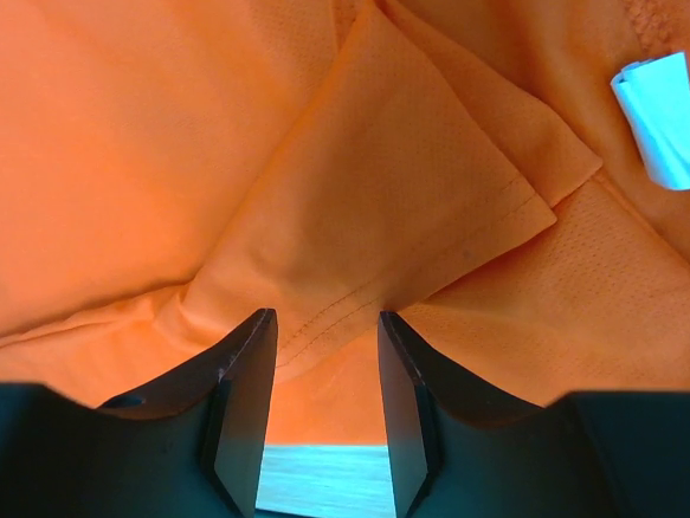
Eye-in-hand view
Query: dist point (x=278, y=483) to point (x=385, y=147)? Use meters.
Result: 0.234
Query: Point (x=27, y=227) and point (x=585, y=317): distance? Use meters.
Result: 0.261
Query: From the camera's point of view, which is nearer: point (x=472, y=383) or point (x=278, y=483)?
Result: point (x=472, y=383)
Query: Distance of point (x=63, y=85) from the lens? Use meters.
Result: 0.175
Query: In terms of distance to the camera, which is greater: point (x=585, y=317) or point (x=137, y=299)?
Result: point (x=137, y=299)
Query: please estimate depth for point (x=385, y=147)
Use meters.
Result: 0.126
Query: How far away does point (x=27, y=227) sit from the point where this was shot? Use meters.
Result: 0.239
